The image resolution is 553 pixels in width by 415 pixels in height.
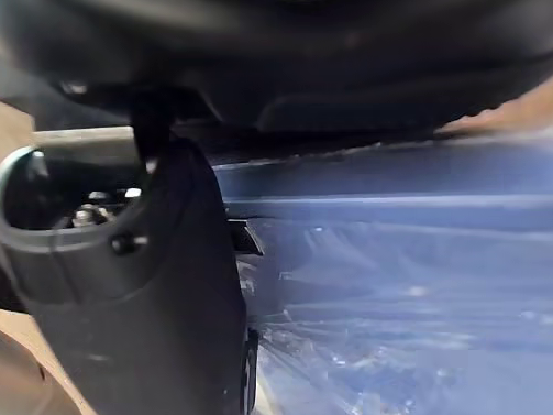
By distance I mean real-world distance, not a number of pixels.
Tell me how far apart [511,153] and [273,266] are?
0.058 metres

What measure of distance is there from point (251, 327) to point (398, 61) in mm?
92

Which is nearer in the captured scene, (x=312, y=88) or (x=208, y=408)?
(x=312, y=88)

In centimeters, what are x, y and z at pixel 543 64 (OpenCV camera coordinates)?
(3.6, -1.9, 4.5)

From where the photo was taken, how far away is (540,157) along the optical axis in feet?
0.195

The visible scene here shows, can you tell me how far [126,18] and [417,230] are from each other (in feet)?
0.195

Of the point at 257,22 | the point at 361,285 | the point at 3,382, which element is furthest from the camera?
the point at 3,382

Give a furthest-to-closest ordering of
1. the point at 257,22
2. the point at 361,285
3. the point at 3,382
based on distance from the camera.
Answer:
the point at 3,382 → the point at 361,285 → the point at 257,22

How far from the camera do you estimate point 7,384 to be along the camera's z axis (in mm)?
210

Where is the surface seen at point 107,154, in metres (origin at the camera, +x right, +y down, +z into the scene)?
(-0.025, -0.008, 0.050)

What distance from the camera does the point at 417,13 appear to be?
1.52 inches

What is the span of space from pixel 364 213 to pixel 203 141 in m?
0.042

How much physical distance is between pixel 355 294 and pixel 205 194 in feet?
0.156

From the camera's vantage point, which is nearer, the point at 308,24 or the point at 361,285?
the point at 308,24

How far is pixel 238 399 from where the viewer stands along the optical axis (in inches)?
3.02

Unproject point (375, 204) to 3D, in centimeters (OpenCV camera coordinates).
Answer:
(2.0, -0.1, 6.7)

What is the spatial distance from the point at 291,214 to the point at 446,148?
35 millimetres

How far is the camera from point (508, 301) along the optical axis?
0.223ft

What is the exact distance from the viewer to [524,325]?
7.0 cm

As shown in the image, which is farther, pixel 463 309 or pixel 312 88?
pixel 463 309

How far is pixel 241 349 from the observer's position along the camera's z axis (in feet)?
0.248

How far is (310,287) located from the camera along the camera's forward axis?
0.291 ft

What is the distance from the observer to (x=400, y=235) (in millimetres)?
69
